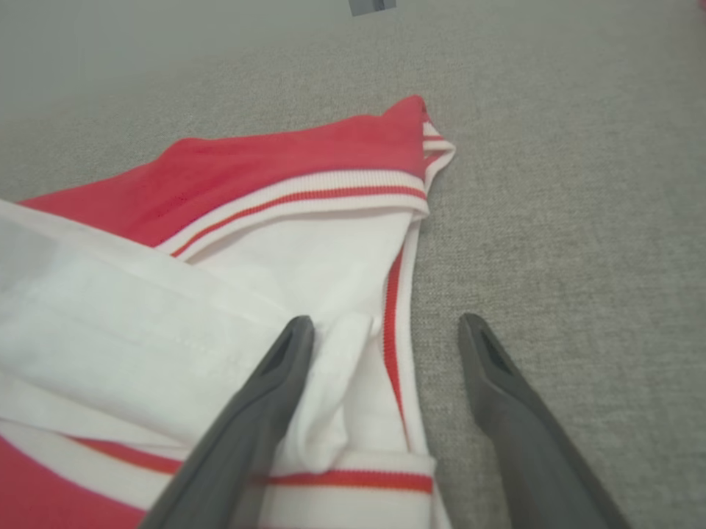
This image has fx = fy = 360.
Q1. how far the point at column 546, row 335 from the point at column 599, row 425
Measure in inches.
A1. 1 inch.

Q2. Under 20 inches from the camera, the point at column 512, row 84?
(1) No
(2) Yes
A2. 2

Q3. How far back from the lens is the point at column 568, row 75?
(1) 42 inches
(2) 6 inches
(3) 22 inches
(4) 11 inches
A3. 2

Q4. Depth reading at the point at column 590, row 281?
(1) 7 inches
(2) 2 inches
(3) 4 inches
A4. 3

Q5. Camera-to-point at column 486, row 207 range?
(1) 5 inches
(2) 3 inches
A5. 1

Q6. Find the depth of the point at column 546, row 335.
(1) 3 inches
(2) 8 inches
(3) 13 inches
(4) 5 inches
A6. 1

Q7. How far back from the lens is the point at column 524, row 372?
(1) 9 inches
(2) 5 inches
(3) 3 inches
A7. 3

